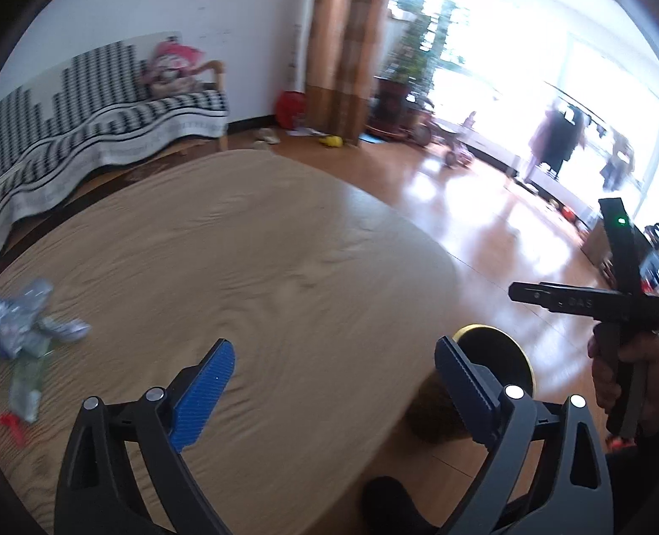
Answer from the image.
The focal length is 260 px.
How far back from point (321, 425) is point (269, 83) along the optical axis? The depth of point (269, 83) minus the depth of point (321, 425) comes out to 162.4 centimeters.
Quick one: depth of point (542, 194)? Point (542, 194) has a depth from the camera of 218.1 centimeters.
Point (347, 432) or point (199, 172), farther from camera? Of the pair point (347, 432) and point (199, 172), the one farther out is point (199, 172).
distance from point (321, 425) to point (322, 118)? The estimated distance from point (322, 118) to point (321, 425) is 220.5 centimeters.
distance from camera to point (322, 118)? Point (322, 118) sits 190.1 centimeters from the camera.
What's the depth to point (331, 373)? Point (331, 373) appears at a camera distance of 19.4 centimeters.
